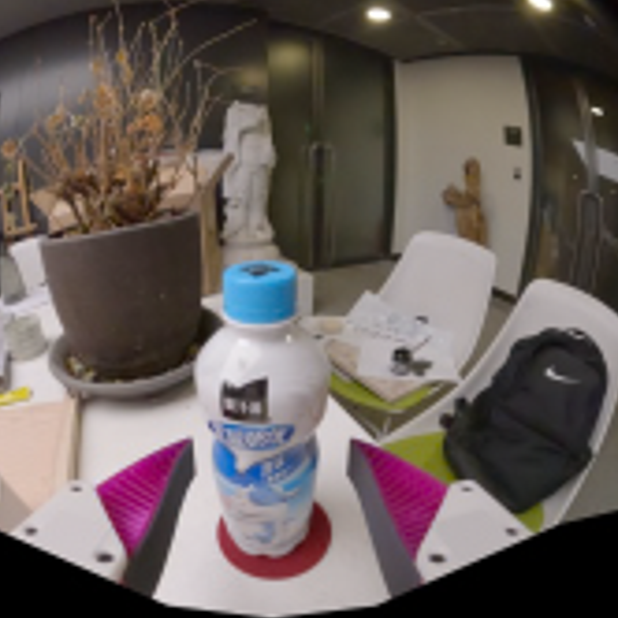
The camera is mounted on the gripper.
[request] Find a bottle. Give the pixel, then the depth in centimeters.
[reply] (x=262, y=422), 11.7 cm
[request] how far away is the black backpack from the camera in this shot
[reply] Its depth is about 51.5 cm.
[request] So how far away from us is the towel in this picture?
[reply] I don't see the towel anywhere in the frame.
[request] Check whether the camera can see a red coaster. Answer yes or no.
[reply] Yes
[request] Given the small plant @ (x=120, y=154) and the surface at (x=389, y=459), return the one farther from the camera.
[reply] The small plant @ (x=120, y=154) is further away.
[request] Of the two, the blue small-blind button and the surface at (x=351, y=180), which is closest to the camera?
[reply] This image doesn't seem to have a blue small-blind button in it.
